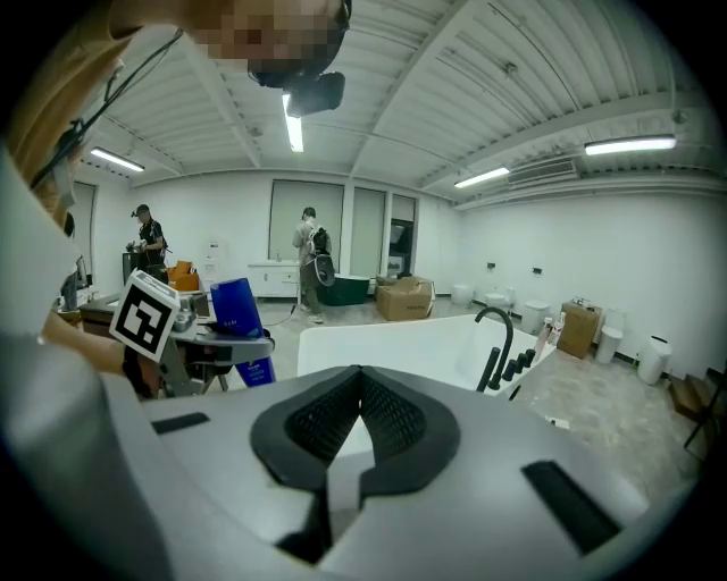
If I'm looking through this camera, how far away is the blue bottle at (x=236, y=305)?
19.2cm
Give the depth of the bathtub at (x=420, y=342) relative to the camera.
116.8cm
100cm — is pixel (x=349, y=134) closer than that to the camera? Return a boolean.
false
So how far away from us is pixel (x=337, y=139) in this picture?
223.3cm
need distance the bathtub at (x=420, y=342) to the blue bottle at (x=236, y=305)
119.7cm
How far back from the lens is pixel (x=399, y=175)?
338.6cm
